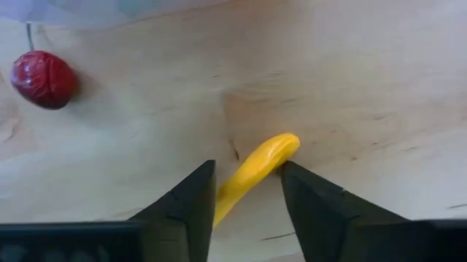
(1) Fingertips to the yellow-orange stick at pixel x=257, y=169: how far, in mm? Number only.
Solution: 8
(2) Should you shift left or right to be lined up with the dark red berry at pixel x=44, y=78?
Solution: left
